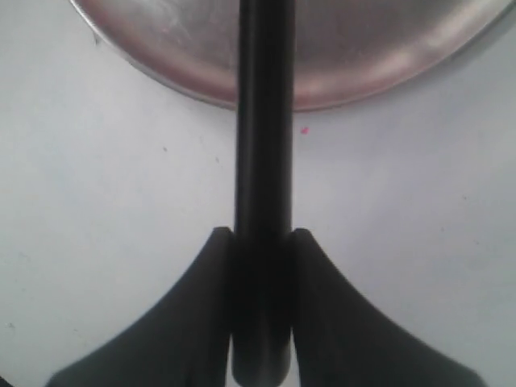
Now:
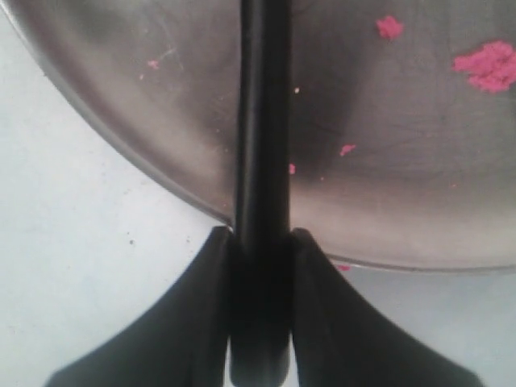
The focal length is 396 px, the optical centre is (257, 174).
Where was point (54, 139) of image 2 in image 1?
[107, 96]
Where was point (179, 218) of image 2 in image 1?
[190, 130]
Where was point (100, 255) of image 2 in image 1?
[144, 167]
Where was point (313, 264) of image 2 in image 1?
on the gripper
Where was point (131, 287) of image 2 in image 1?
[167, 185]
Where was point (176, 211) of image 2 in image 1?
[187, 126]
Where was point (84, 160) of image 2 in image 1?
[126, 105]
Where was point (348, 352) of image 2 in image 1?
on the gripper
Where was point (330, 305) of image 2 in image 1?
on the gripper
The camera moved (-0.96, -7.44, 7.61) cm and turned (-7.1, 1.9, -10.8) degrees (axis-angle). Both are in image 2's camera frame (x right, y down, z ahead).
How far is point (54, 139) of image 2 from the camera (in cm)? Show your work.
In image 1: (107, 96)
Lens distortion: small
Corrected for the turn = (107, 96) rotated by (7.1, -1.9, 10.8) degrees = (109, 13)
Shift in y = 13 - 139 = -126 px
Pixels from centre = 13 - 174 = -161 px
Depth = (focal length * move down - pixels from centre * move ahead) / shift = (396 * (-7.44) - (-161) * 7.61) / (-126) = (-2946.24 - (-1225.21)) / (-126) = -1721.03 / (-126) = 13.7 cm
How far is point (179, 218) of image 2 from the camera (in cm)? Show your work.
In image 1: (190, 130)
Lens distortion: small
Corrected for the turn = (190, 130) rotated by (7.1, -1.9, 10.8) degrees = (189, 66)
Shift in y = 66 - 218 = -152 px
Pixels from centre = 66 - 174 = -108 px
Depth = (focal length * move down - pixels from centre * move ahead) / shift = (396 * (-7.44) - (-108) * 7.61) / (-152) = (-2946.24 - (-821.88)) / (-152) = -2124.36 / (-152) = 14.0 cm
